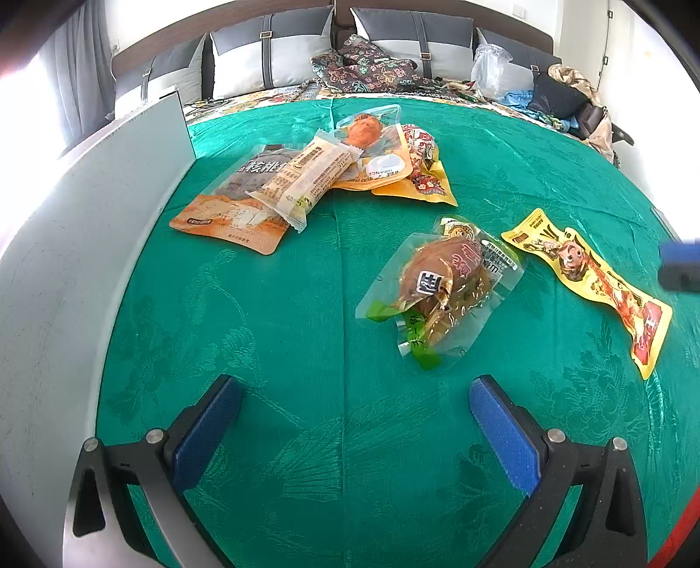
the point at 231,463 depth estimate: 8.9 cm
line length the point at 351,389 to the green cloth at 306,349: 2.8 cm
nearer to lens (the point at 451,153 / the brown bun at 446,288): The brown bun at 446,288
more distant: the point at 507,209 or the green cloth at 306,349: The point at 507,209
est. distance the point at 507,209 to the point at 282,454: 23.0 cm
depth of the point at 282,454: 9.3 cm
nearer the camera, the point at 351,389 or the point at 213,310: The point at 351,389
